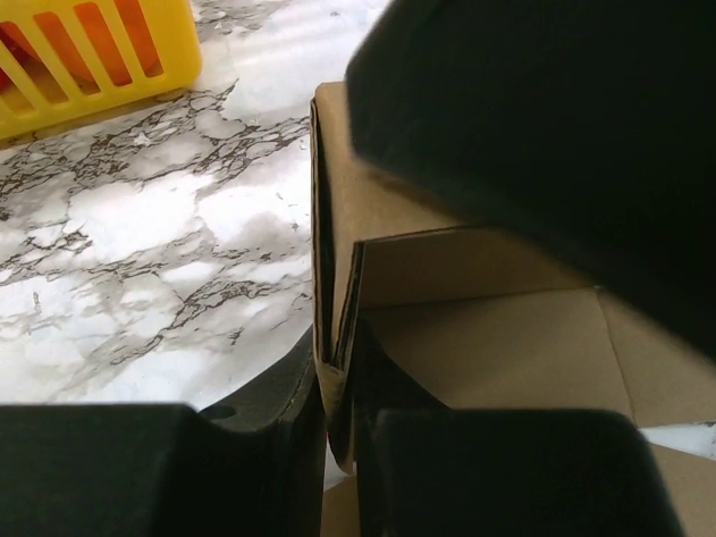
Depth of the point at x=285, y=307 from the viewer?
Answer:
About 0.181 m.
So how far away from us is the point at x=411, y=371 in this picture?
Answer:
About 0.170 m.
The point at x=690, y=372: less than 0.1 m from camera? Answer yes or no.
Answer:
No.
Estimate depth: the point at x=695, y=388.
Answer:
About 0.167 m.
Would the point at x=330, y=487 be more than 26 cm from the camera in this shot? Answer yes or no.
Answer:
No.
